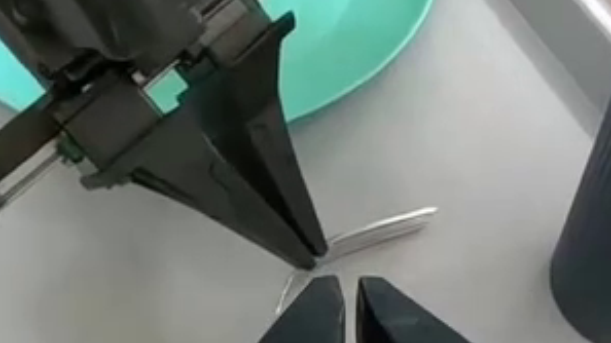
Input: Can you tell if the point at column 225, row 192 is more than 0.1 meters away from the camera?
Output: Yes
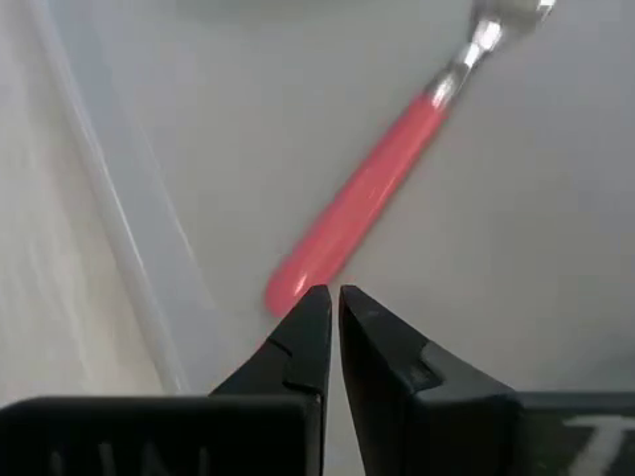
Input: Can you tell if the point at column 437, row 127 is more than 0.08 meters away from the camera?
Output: Yes
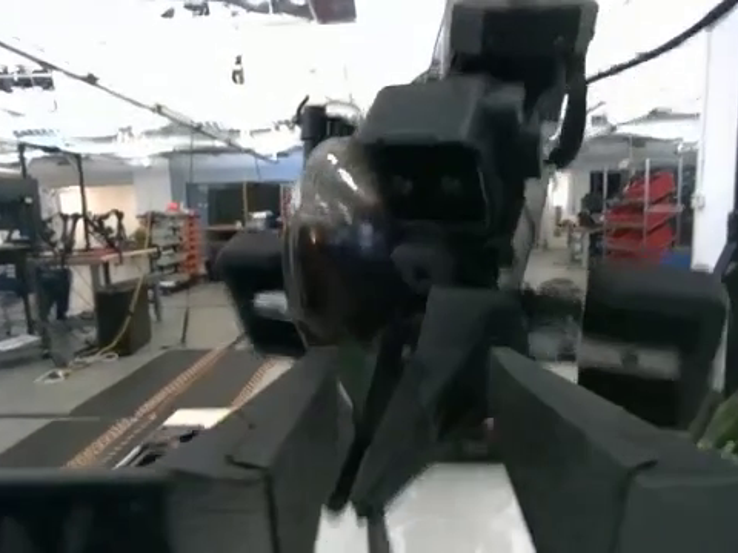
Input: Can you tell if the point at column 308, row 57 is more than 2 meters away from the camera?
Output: Yes
